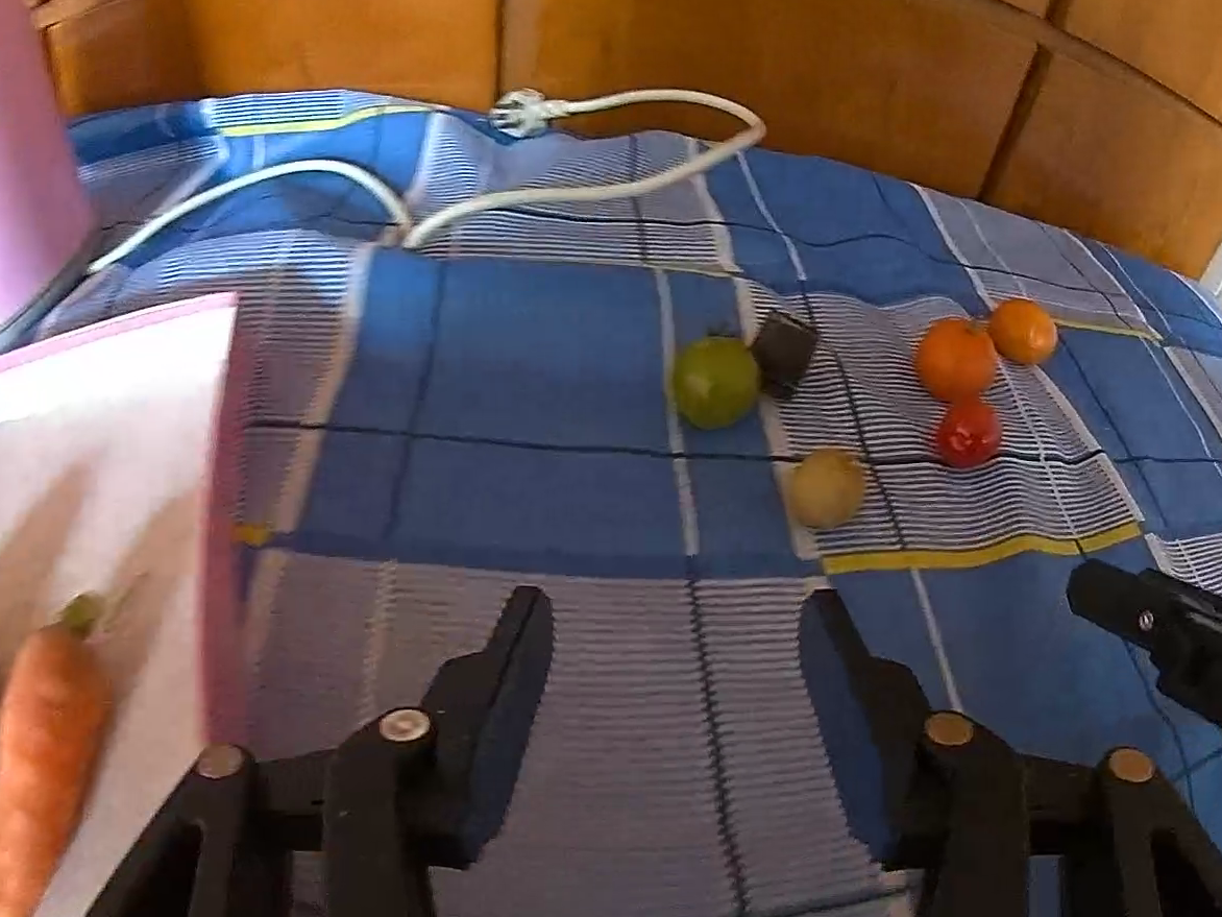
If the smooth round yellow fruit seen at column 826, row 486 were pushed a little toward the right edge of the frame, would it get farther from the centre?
Yes.
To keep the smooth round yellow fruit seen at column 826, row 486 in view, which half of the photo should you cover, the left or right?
Left.
